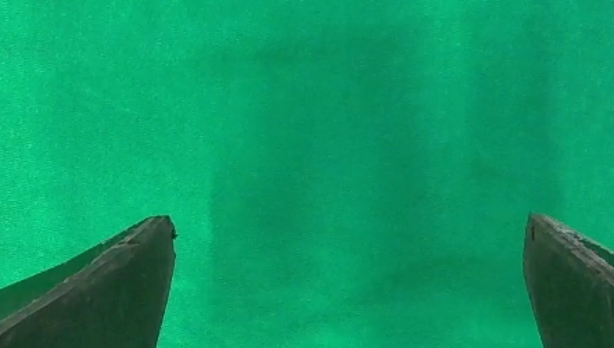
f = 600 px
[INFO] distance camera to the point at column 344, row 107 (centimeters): 17
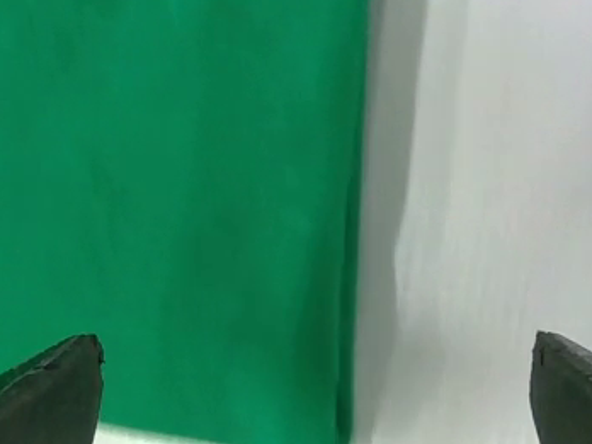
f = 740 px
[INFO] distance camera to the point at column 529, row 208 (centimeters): 18
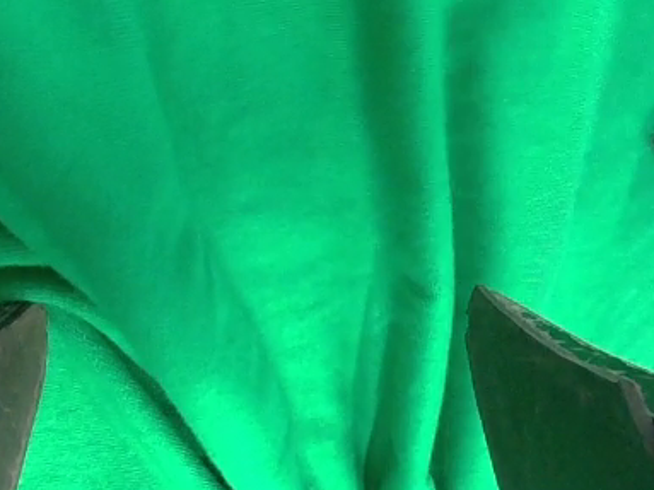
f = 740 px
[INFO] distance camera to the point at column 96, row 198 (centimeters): 14
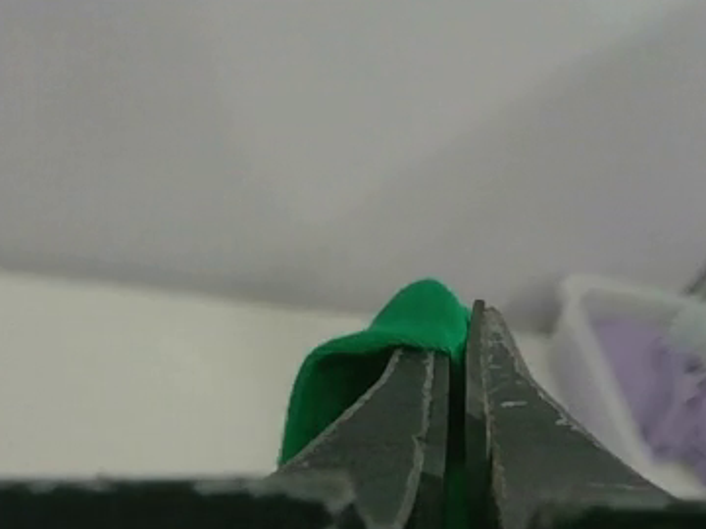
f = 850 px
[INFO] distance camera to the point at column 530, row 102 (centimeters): 81
